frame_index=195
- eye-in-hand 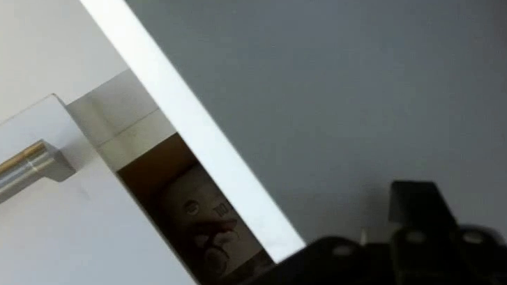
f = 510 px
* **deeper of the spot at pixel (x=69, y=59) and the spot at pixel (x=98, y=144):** the spot at pixel (x=69, y=59)
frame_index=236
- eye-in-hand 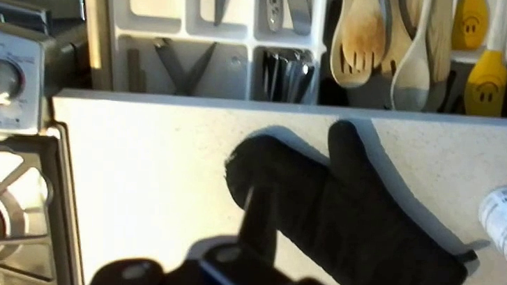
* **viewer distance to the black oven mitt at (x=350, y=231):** 65.1 centimetres
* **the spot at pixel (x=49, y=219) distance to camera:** 67.6 centimetres
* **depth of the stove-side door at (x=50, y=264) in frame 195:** 28.6 centimetres
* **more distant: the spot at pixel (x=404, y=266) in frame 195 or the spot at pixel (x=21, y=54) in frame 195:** the spot at pixel (x=21, y=54) in frame 195
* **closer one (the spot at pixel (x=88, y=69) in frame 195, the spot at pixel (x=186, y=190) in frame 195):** the spot at pixel (x=186, y=190) in frame 195
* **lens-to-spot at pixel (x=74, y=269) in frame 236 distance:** 71.0 centimetres
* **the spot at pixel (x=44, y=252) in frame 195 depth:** 28.7 centimetres
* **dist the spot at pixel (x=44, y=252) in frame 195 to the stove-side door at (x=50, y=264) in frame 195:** 0.8 centimetres
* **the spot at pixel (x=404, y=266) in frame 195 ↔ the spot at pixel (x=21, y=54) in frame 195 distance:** 63.5 centimetres
